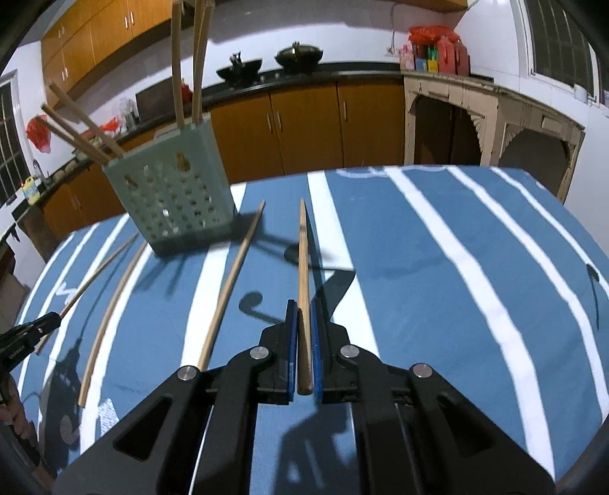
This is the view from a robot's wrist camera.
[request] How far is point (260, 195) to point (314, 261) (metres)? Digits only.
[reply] 0.167
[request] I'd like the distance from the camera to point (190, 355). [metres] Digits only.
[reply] 0.171
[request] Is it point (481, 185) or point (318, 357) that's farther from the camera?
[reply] point (481, 185)
